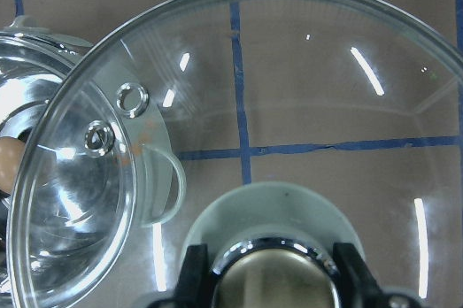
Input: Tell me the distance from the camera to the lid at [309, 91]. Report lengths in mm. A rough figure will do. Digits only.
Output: 444
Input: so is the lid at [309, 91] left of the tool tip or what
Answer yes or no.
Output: no
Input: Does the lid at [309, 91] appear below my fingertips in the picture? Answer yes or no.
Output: no
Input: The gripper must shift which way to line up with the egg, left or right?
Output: left
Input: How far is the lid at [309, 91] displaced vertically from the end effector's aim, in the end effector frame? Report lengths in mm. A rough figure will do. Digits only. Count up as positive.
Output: 55
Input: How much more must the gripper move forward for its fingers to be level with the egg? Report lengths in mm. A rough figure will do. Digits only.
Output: 230
